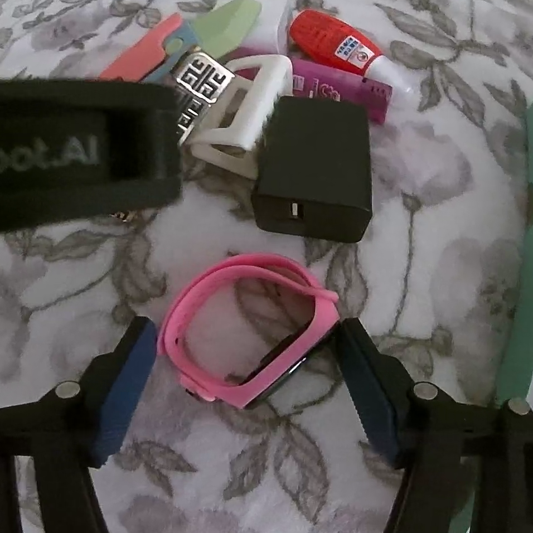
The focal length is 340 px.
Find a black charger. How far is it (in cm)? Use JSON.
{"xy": [314, 173], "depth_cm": 11.6}
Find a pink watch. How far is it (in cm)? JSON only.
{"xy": [269, 268], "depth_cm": 12.7}
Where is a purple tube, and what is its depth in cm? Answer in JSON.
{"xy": [337, 90], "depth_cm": 14.6}
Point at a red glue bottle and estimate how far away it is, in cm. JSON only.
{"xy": [331, 48], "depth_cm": 15.4}
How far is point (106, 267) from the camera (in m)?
0.148
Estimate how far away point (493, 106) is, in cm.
14.4
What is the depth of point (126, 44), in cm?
20.6
